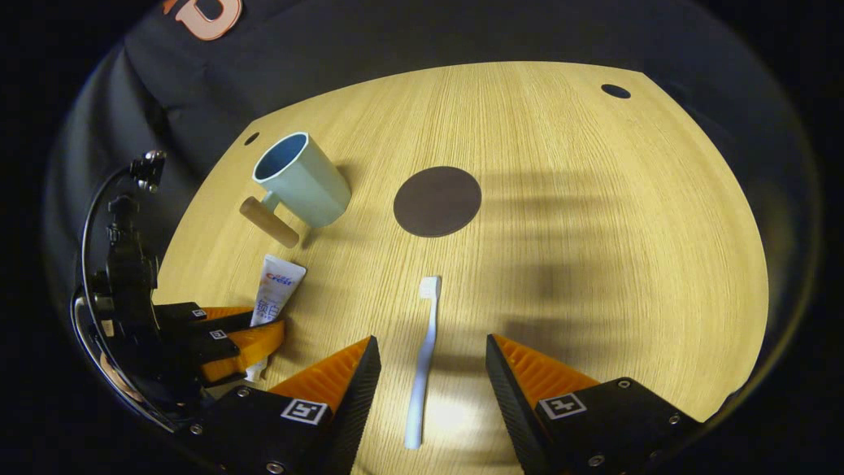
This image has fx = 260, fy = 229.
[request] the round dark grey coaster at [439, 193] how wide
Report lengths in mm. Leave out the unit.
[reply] 93
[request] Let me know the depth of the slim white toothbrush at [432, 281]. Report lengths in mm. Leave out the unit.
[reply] 222
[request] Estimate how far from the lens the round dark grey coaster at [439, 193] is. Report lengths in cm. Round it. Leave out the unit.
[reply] 27
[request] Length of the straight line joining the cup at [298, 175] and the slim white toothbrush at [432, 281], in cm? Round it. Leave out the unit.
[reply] 17
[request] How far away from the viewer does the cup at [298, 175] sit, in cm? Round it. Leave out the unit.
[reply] 23
